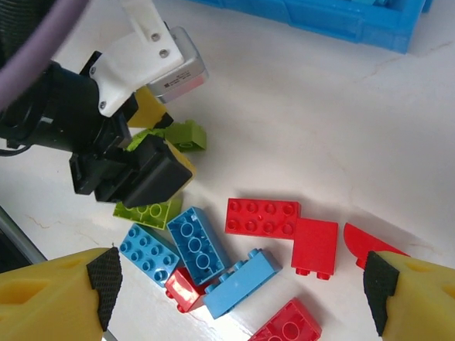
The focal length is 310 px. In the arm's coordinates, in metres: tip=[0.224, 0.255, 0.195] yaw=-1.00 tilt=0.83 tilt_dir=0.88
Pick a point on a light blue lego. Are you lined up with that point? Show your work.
Light blue lego: at (238, 283)
Going straight down, the gripper lands at: (303, 258)
Gap right in the picture ≈ -0.052 m
Gap up in the picture ≈ -0.020 m
Picture right, in the arm's axes = (cos(yaw), sin(yaw)) = (cos(-1.00), sin(-1.00)) = (0.540, -0.841)
Picture up, in the arm's axes = (-sin(yaw), cos(yaw)) = (0.841, 0.540)
Move = gap right × picture right + gap up × picture up = -0.052 × (0.540, -0.841) + (-0.020) × (0.841, 0.540) = (-0.045, 0.033) m
Goal = tip + move = (0.224, 0.255) + (-0.045, 0.033) = (0.179, 0.288) m
Distance to move = √((-0.045)² + 0.033²) = 0.056 m
Lined up (within 0.02 m)? 0.056 ≥ 0.02, so no
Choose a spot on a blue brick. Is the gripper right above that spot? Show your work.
Blue brick: at (144, 247)
Going straight down, the gripper lands at: (303, 258)
Gap right in the picture ≈ -0.153 m
Gap up in the picture ≈ 0.007 m
Picture right, in the arm's axes = (cos(yaw), sin(yaw)) = (cos(-1.00), sin(-1.00)) = (0.540, -0.841)
Picture up, in the arm's axes = (-sin(yaw), cos(yaw)) = (0.841, 0.540)
Move = gap right × picture right + gap up × picture up = -0.153 × (0.540, -0.841) + 0.007 × (0.841, 0.540) = (-0.077, 0.132) m
Goal = tip + move = (0.224, 0.255) + (-0.077, 0.132) = (0.147, 0.387) m
Distance to move = √((-0.077)² + 0.132²) = 0.153 m
Lined up (within 0.02 m)? 0.153 ≥ 0.02, so no
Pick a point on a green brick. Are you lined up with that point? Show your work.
Green brick: at (187, 136)
Going straight down, the gripper lands at: (303, 258)
Gap right in the picture ≈ -0.105 m
Gap up in the picture ≈ 0.110 m
Picture right, in the arm's axes = (cos(yaw), sin(yaw)) = (cos(-1.00), sin(-1.00)) = (0.540, -0.841)
Picture up, in the arm's axes = (-sin(yaw), cos(yaw)) = (0.841, 0.540)
Move = gap right × picture right + gap up × picture up = -0.105 × (0.540, -0.841) + 0.110 × (0.841, 0.540) = (0.036, 0.148) m
Goal = tip + move = (0.224, 0.255) + (0.036, 0.148) = (0.260, 0.403) m
Distance to move = √(0.036² + 0.148²) = 0.152 m
Lined up (within 0.02 m)? 0.152 ≥ 0.02, so no
